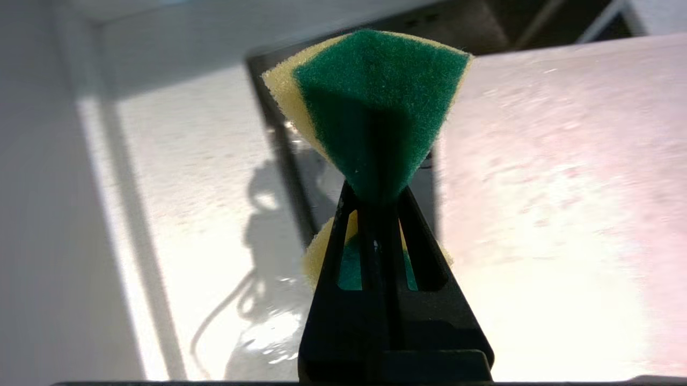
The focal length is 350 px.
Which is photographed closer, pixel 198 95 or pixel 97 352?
pixel 97 352

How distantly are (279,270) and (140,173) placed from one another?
20.0cm

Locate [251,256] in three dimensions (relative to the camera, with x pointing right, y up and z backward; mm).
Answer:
(-105, -67, -397)

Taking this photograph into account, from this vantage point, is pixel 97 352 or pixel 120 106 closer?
pixel 97 352

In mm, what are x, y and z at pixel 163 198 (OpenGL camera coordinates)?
(-210, -1, -406)

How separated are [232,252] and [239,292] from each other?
1.81 inches

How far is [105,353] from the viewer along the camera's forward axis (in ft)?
0.938

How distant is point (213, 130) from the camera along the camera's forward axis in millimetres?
426

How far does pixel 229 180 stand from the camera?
1.359ft

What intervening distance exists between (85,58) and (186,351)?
1.168ft

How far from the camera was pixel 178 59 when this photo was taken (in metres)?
0.444

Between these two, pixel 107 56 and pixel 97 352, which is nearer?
pixel 97 352

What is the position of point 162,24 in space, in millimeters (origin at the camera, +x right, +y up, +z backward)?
(-236, 224, -453)

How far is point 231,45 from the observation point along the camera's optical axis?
452 mm

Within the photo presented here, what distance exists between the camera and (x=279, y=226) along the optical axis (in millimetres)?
405

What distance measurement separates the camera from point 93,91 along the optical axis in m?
0.396

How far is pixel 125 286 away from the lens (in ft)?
1.103

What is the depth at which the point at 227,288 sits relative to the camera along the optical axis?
0.389 meters

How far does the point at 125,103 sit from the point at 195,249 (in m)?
0.201

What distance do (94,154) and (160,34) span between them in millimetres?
185

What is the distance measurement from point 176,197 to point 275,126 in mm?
143
